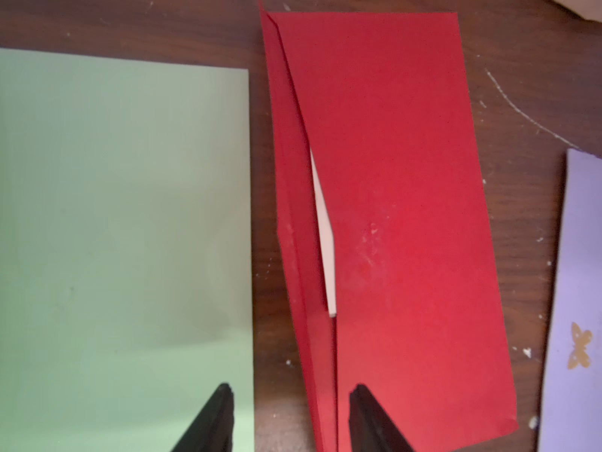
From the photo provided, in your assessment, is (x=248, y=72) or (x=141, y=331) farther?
(x=248, y=72)

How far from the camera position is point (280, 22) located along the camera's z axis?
131mm

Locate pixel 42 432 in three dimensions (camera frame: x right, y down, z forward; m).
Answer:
(-0.105, 0.077, 0.092)

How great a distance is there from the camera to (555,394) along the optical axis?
0.482 ft

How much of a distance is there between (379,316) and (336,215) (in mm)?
51

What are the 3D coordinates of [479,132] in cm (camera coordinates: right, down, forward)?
(10.2, -4.9, 15.4)

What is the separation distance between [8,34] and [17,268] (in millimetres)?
92

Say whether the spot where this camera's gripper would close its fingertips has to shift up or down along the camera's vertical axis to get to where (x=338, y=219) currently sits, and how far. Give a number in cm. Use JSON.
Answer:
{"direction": "up", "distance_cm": 5.9}

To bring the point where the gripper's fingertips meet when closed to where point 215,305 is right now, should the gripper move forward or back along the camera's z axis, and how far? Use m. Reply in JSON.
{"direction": "forward", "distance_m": 0.020}

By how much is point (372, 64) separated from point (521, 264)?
0.441 feet

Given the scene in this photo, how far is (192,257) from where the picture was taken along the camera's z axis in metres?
0.112

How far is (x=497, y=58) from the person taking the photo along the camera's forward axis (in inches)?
6.38

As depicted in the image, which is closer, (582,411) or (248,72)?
(248,72)

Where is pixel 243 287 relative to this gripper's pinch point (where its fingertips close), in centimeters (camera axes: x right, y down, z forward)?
(-2.3, -3.0, 2.4)

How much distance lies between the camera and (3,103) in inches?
4.07

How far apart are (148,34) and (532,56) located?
21.5cm

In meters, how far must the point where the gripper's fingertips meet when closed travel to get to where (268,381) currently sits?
0.026

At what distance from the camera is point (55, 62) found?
11.0 centimetres

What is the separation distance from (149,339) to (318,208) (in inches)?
3.69

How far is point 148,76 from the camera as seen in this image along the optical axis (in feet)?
0.385

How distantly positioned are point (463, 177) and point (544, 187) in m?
0.058

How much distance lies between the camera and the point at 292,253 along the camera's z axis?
0.121m

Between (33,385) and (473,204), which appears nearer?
(33,385)

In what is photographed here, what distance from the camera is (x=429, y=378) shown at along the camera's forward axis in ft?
0.424

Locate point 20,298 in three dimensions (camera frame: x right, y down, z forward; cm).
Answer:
(-11.5, 2.8, 9.6)
